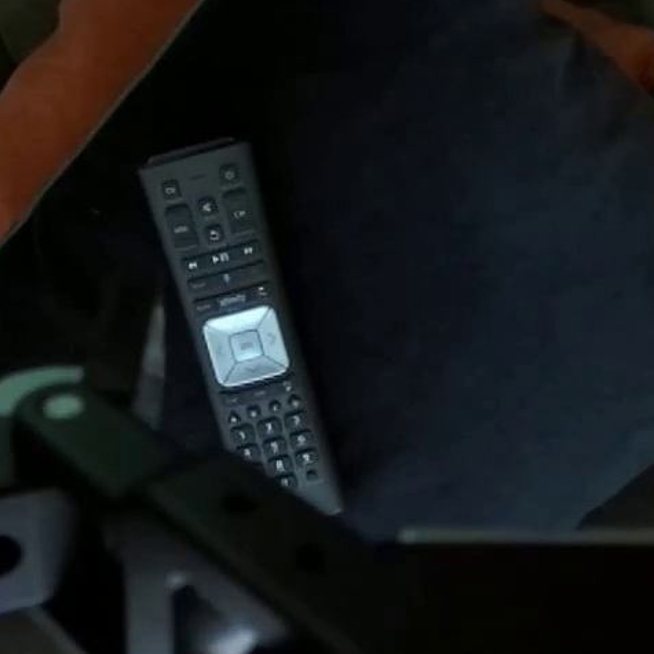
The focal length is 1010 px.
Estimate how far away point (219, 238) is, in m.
0.45
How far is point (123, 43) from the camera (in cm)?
59.7
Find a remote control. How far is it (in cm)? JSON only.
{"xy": [203, 190], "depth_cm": 44.2}
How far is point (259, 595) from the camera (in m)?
0.08
